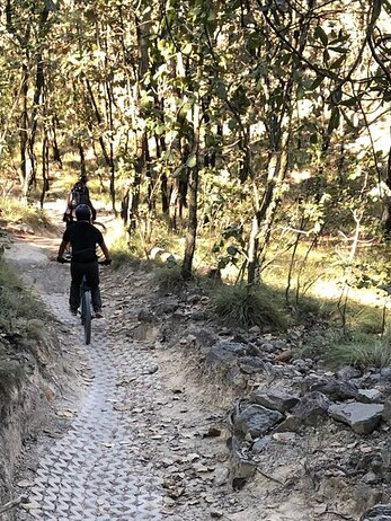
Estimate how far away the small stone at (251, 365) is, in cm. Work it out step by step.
Edges: (238, 365), (264, 365)
Actual size ≈ 26.9 cm
Size in pixels = 264 − 238 = 26 px
Focal length ≈ 610 px
Depth = focal length × actual size ÷ size in pixels = 610 × 26.9 ÷ 26 = 631.1 cm
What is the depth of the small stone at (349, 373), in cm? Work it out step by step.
Edges: (336, 375), (360, 370)
Actual size ≈ 24.0 cm
Size in pixels = √((360 − 336)² + (375 − 370)²) = 25 px
Depth = focal length × actual size ÷ size in pixels = 610 × 24.0 ÷ 25 = 585.6 cm
